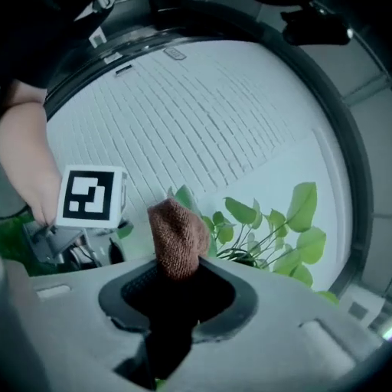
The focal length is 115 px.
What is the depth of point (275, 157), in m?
0.609
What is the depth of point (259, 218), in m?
0.383
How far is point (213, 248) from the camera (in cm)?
27.6
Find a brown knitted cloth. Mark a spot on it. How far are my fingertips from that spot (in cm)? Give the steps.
Where the fingertips would meet: pixel (174, 250), depth ~ 10.7 cm
Brown knitted cloth: pixel (178, 234), depth ~ 9.0 cm
Ahead = object depth - fingertip depth = 9.0 - 10.7 = -1.7 cm
Right of the fingertips ~ 0.5 cm
Down from the fingertips ~ -2.2 cm
Straight-line distance = sqrt(ahead**2 + right**2 + down**2) = sqrt((-1.7)**2 + 0.5**2 + (-2.2)**2) = 2.8 cm
